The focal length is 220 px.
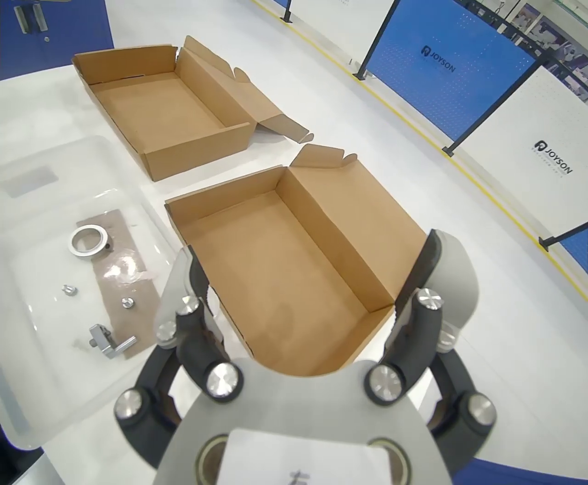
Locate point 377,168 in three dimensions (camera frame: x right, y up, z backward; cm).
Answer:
(67.1, 56.6, -195.4)

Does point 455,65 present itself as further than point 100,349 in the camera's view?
Yes

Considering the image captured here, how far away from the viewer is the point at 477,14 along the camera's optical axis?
5.912 feet

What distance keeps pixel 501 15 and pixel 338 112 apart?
1.59m

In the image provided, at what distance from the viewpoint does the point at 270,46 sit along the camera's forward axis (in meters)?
2.48

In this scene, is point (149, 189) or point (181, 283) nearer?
point (181, 283)

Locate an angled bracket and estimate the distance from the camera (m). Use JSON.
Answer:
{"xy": [110, 345], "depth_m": 0.235}

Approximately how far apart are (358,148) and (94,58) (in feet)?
6.28

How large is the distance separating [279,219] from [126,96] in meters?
0.44

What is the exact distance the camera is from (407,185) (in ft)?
6.48

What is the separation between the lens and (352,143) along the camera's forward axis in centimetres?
202.4

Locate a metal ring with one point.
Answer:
[88, 241]

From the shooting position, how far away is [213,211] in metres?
0.38

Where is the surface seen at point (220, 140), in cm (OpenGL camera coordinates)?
(-15.5, 17.6, -41.3)

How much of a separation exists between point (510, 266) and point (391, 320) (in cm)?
225.0

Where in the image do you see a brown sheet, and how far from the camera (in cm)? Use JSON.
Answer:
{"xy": [123, 271], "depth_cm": 29.4}

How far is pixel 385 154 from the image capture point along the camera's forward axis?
2.11m

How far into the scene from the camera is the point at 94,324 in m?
0.25

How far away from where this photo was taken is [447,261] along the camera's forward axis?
8.7 cm

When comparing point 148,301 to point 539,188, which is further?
point 539,188
